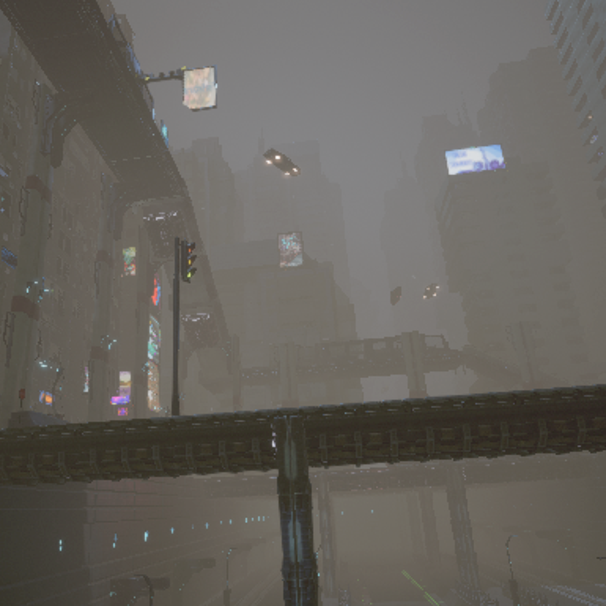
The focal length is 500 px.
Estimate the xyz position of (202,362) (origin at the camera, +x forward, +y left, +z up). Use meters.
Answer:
(67.20, 13.89, -8.39)

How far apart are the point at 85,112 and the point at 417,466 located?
4359 cm

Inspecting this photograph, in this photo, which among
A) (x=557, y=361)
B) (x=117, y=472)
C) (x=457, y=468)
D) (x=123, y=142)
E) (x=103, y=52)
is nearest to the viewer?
(x=117, y=472)

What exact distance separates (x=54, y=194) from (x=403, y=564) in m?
68.2

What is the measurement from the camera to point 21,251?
106 feet

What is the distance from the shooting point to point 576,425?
61.5 ft

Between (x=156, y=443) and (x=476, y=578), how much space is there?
4146cm

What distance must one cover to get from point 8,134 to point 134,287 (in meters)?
29.0

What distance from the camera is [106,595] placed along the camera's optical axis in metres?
28.4

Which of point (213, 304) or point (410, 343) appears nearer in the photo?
point (213, 304)

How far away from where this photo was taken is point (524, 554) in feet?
230

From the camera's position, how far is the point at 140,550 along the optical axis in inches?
1351

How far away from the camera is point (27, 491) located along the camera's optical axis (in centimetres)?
2199

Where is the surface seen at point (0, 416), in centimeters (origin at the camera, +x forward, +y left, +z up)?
(2793, 1782, -672)

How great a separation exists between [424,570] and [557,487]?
20648mm

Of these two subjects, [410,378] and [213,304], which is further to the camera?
[410,378]

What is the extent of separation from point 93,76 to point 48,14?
4.83 meters

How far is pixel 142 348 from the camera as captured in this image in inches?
1993

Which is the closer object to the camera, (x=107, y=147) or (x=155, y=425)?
(x=155, y=425)

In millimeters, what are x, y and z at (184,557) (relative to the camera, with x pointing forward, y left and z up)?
(43145, 10794, -23265)

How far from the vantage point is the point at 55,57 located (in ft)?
113

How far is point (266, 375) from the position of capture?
69.5m

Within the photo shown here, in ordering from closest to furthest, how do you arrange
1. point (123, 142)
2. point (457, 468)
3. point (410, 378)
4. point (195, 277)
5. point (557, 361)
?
point (123, 142), point (457, 468), point (195, 277), point (410, 378), point (557, 361)
